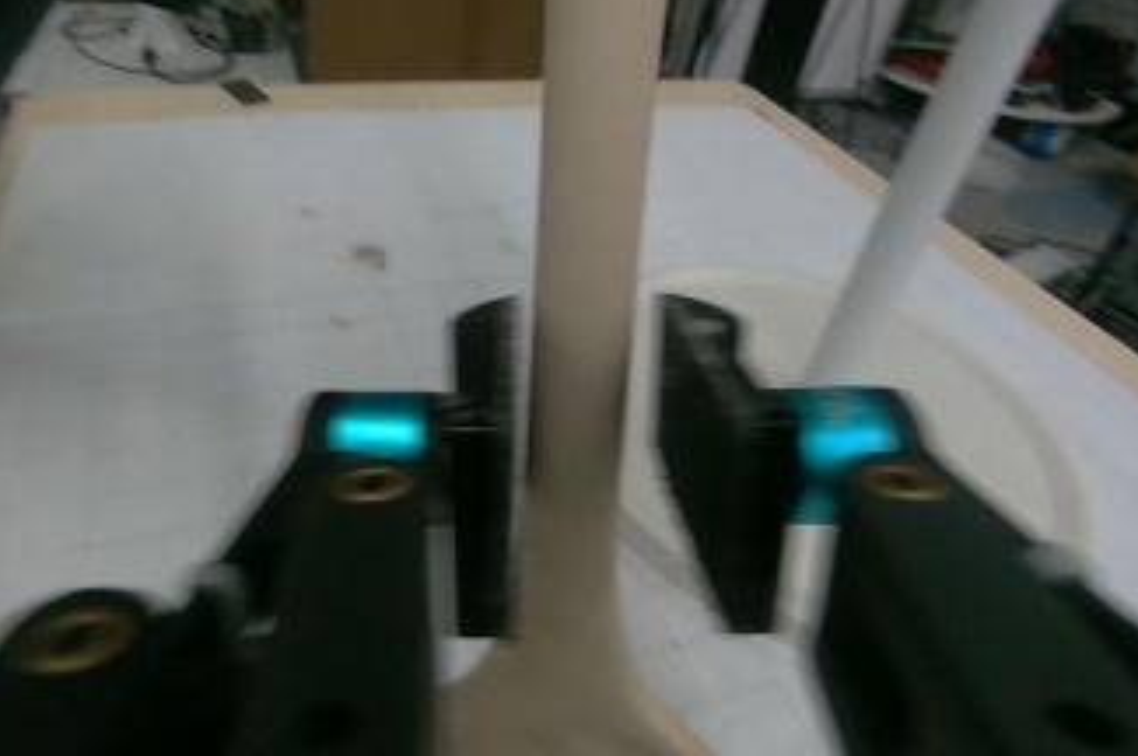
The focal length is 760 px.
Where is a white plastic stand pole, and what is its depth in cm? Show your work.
Location: (1010, 5)
Edges: (918, 131), (971, 159)
Size in the image = √((971 − 918)² + (159 − 131)²) = 60 px
Real size ≈ 1.8 cm
Depth = focal length × real size ÷ size in the image = 760 × 1.8 ÷ 60 = 22.8 cm
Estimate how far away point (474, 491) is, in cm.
7.8
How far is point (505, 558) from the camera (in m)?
0.080
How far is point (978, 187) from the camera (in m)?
2.240
